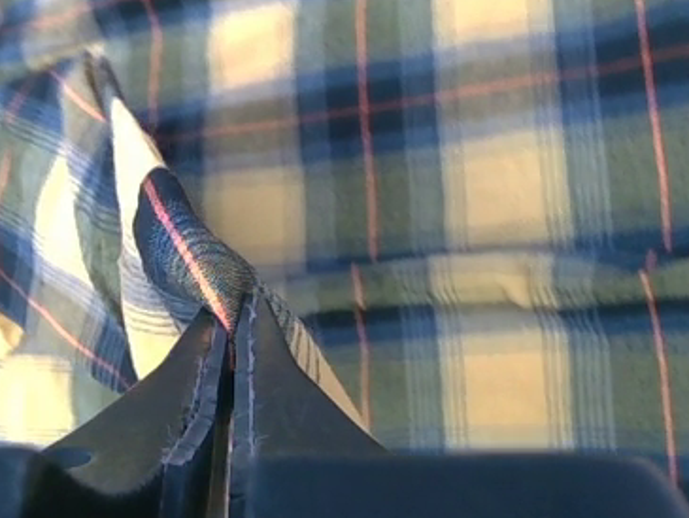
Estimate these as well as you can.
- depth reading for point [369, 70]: 16 inches.
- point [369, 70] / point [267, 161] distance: 3 inches.
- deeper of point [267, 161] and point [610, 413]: Point [267, 161].
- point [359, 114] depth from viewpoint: 16 inches.
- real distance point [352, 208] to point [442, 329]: 3 inches.
